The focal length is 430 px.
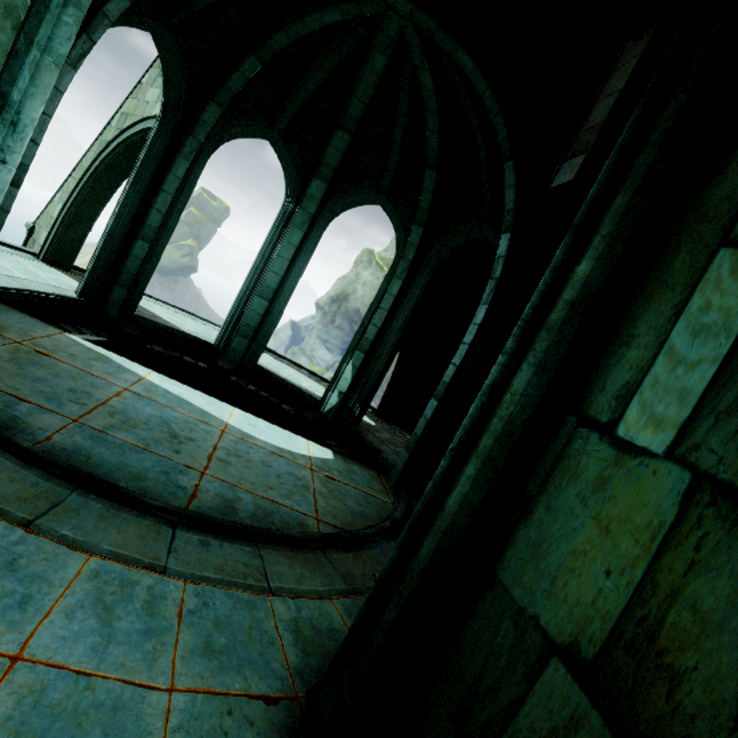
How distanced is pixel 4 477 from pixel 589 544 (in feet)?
14.4

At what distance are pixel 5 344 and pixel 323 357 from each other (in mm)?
47335

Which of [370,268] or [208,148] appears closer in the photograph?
[208,148]

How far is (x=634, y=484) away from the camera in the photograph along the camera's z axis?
6.85ft

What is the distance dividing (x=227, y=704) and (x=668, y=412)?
3.11 meters

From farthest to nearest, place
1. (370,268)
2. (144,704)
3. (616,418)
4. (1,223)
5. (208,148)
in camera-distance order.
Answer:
1. (370,268)
2. (208,148)
3. (1,223)
4. (144,704)
5. (616,418)

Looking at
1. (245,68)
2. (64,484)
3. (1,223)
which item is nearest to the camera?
(64,484)

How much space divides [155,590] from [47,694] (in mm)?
983

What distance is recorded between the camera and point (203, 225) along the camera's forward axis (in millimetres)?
74475

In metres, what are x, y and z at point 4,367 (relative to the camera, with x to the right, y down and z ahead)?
(-4.66, -0.03, 5.32)

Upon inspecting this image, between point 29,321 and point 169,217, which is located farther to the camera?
point 169,217

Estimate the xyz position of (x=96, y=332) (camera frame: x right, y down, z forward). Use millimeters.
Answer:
(-6419, -871, 9820)

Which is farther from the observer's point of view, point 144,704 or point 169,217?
point 169,217

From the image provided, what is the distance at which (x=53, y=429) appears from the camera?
463 centimetres

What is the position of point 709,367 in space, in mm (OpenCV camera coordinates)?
(1566, -13, 2011)

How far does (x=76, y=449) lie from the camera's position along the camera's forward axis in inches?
178

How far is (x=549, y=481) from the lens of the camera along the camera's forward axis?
2.58 metres

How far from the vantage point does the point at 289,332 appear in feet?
242

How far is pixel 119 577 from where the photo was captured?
3.23 meters

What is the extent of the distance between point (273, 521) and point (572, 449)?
379 centimetres

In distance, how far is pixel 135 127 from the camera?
9.91 metres

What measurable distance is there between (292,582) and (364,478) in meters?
4.08

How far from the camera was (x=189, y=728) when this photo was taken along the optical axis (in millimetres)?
2533
